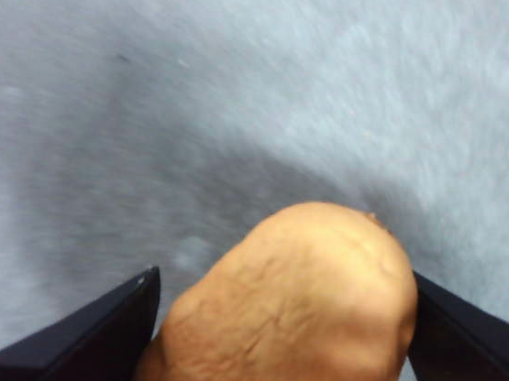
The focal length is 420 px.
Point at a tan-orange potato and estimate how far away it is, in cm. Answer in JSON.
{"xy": [297, 324], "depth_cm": 9.2}
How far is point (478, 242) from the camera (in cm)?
16.5
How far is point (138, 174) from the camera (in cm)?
19.8
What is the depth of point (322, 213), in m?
0.106
